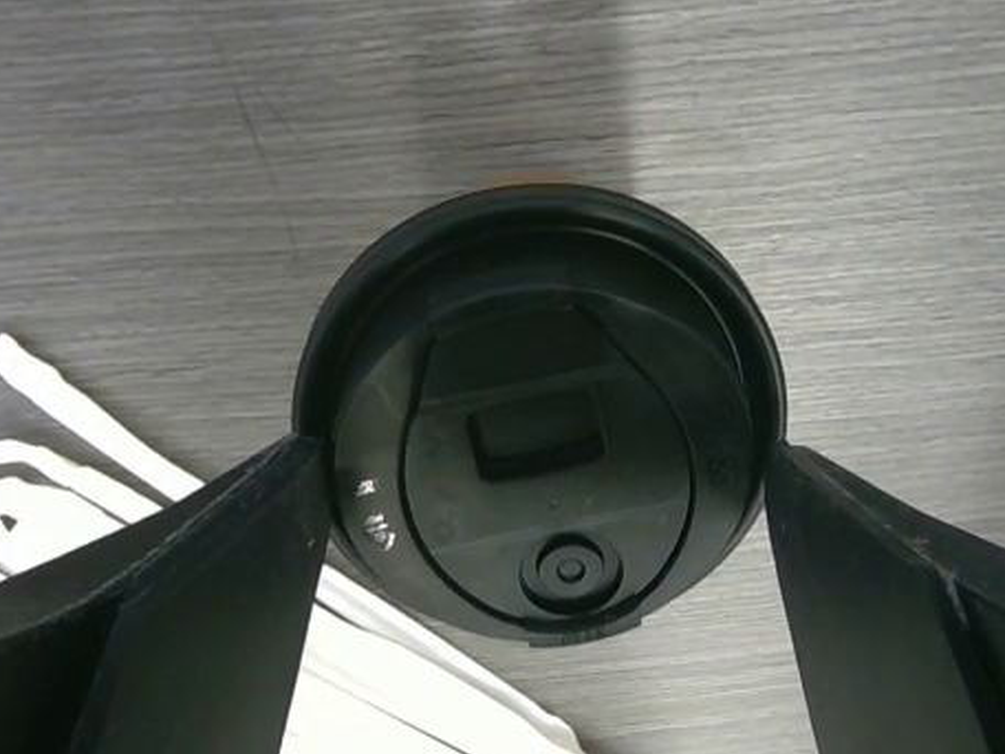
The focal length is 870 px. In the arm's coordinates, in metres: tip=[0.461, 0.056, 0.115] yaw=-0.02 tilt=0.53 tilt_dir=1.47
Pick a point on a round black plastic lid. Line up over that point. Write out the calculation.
Round black plastic lid: at (543, 382)
Going straight down, the gripper lands at: (546, 459)
Offset right in the image: about 0.000 m
Offset up in the image: about 0.018 m
Image right, in the arm's axes = (cos(yaw), sin(yaw)) = (cos(-0.02), sin(-0.02)) = (1.000, -0.020)
Image up, in the arm's axes = (-sin(yaw), cos(yaw)) = (0.020, 1.000)
Move = offset right * image right + offset up * image up = 0.000 * (1.000, -0.020) + 0.018 * (0.020, 1.000) = (0.000, 0.018) m
Target = tip + move = (0.461, 0.056) + (0.000, 0.018) = (0.461, 0.074) m
Distance to move = sqrt(0.000^2 + 0.018^2) = 0.018 m
Lined up before the move (within 0.02 m)? 0.018 < 0.02, so yes
